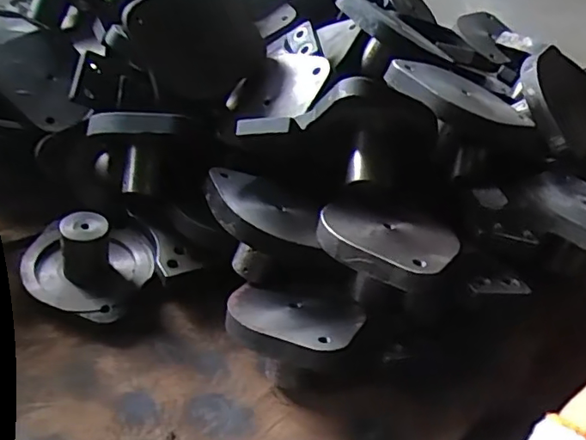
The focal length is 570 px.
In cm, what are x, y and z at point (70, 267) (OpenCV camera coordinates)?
(-25.4, 5.5, 65.3)

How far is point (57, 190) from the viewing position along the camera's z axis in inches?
27.50

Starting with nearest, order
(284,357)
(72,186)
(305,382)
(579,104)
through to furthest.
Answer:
(284,357) → (305,382) → (72,186) → (579,104)

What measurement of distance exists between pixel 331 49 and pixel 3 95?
17.21 inches

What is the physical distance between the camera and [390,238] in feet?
1.773

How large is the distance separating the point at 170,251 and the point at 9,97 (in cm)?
30.5

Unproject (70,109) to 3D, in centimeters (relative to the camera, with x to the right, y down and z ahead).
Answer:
(-29.0, -14.4, 74.4)

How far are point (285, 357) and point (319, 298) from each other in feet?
0.331

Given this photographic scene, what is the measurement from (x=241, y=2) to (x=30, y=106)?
330 millimetres

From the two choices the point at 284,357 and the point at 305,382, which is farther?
the point at 305,382

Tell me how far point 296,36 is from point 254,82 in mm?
96

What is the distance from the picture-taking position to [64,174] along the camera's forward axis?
69.8 centimetres

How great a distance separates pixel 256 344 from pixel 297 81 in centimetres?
33.8

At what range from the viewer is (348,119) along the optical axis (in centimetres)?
57.4

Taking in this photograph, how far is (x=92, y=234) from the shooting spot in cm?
61.2

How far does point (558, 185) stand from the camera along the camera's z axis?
2.176 feet

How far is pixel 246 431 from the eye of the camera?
21.27 inches

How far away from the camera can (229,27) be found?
0.771 metres

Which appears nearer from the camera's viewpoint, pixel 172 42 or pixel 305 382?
pixel 305 382

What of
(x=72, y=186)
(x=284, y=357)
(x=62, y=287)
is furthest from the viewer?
(x=72, y=186)

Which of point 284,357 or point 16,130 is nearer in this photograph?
point 284,357

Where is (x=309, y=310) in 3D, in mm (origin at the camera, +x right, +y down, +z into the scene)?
(16, 89, 558)

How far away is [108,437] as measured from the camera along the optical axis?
522mm
